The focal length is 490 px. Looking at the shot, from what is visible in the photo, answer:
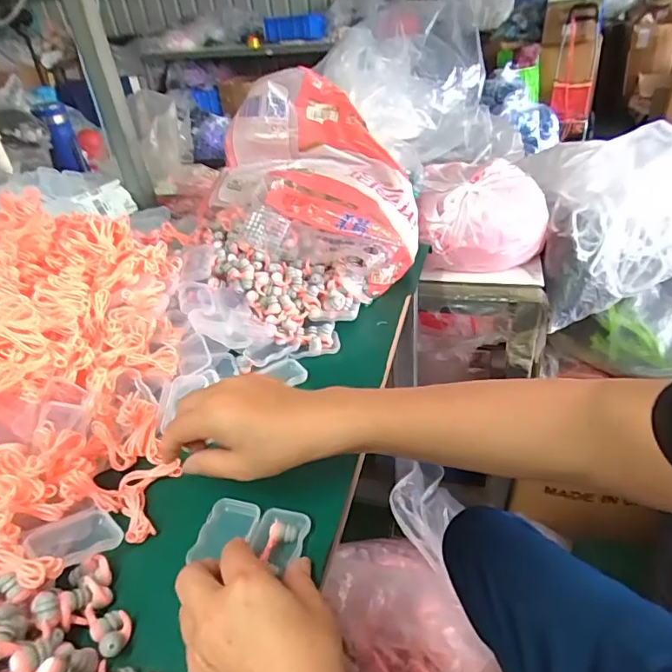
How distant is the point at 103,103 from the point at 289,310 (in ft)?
1.552

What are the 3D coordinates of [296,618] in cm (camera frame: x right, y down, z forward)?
(-2.0, 14.4, 24.9)

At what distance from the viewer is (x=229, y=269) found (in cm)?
55.1

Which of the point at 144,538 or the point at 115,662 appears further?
the point at 144,538

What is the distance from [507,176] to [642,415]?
1.760 ft

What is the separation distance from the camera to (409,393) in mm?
354

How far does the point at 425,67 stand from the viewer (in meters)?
0.988

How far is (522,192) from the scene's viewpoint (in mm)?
748

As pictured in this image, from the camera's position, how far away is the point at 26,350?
0.391 m

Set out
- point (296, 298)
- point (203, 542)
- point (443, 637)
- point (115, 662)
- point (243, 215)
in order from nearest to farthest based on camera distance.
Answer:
point (115, 662)
point (203, 542)
point (296, 298)
point (243, 215)
point (443, 637)

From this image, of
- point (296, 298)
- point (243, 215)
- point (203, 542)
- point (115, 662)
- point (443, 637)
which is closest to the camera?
point (115, 662)

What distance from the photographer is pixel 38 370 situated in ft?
1.317

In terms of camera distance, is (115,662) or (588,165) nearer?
(115,662)

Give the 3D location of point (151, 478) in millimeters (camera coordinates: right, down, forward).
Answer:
(-149, 115, 398)

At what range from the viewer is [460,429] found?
334 millimetres

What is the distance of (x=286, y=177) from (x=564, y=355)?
0.615 meters

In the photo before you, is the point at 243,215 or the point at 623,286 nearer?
the point at 243,215

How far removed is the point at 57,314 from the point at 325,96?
1.472 ft

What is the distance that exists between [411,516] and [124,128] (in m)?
0.832

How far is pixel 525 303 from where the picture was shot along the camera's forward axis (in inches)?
29.58

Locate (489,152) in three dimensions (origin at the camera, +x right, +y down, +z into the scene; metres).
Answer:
(0.289, -0.346, 0.920)

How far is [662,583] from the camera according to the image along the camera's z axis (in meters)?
0.849

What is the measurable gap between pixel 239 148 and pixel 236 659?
0.607 m
